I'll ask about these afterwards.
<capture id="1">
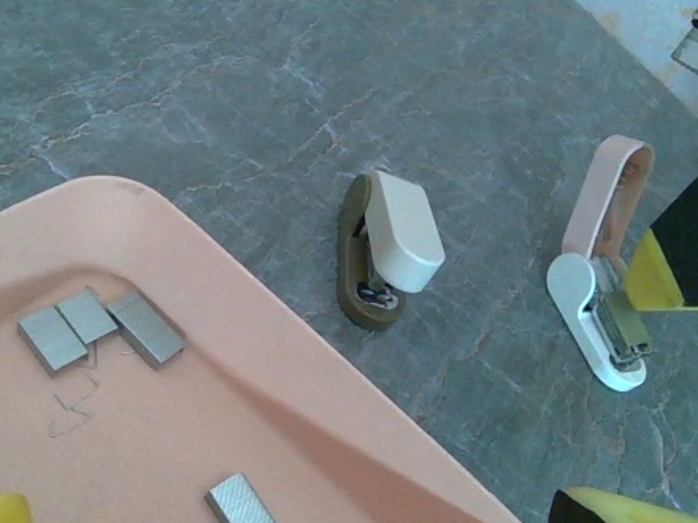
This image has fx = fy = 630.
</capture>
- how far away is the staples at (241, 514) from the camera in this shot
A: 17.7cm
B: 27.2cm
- A
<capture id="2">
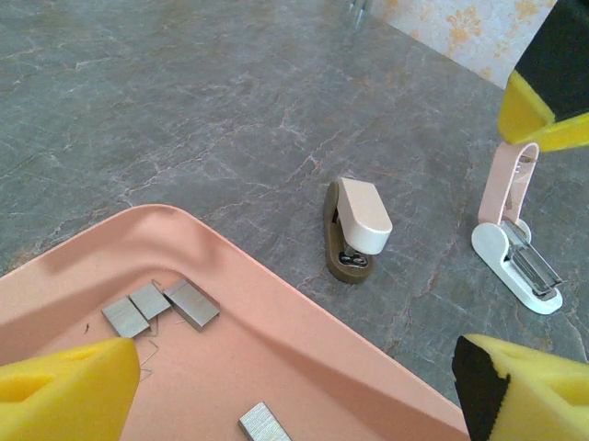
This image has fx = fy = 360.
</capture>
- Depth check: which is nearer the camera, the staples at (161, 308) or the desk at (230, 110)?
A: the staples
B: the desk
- A
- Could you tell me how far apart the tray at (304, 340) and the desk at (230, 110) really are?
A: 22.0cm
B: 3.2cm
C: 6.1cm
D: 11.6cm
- A
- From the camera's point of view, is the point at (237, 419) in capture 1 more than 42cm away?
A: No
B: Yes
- A
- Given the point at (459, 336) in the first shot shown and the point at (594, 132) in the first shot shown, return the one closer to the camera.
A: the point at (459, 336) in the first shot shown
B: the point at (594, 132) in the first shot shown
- A
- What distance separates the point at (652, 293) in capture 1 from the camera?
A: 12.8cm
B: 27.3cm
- B
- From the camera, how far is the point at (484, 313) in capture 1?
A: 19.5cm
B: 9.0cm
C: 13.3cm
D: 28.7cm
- D
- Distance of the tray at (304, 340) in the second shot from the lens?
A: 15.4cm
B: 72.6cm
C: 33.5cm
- A
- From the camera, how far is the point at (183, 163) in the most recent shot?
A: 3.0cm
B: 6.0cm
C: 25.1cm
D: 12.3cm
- C
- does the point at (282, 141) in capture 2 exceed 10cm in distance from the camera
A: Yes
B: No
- A
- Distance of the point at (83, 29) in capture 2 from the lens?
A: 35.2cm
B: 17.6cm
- A
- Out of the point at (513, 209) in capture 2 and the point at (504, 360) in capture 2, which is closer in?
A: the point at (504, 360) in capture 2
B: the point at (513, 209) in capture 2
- A
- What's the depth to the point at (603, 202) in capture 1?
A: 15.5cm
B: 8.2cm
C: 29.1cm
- C
